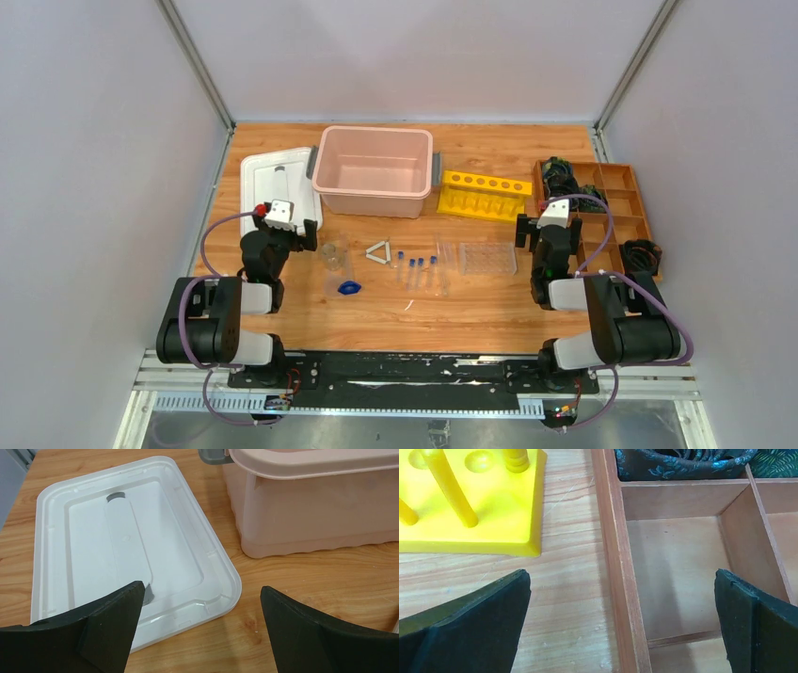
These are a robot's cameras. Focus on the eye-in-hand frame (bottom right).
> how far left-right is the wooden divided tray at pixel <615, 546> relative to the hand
Left 4 mm.
